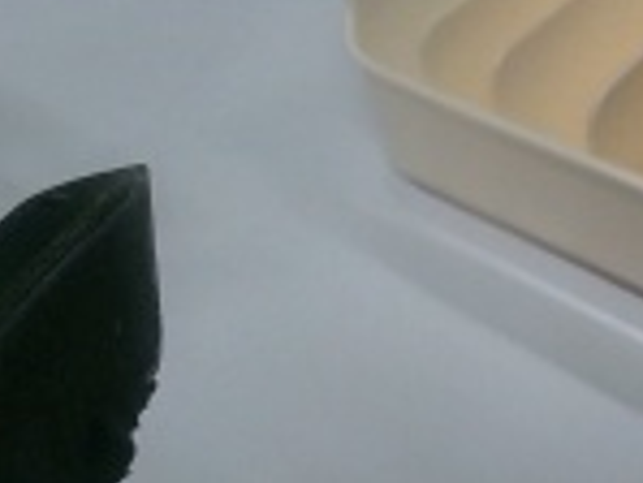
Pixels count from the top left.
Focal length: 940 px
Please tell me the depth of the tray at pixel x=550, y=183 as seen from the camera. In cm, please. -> 23.7 cm
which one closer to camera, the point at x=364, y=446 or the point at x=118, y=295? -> The point at x=118, y=295
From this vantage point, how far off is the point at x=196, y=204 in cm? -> 31.2 cm
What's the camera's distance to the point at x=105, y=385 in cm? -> 8.2 cm
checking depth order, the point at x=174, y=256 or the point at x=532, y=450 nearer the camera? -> The point at x=532, y=450
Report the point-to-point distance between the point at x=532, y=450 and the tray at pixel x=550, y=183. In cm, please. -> 6.7 cm
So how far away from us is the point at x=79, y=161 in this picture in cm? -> 33.9 cm
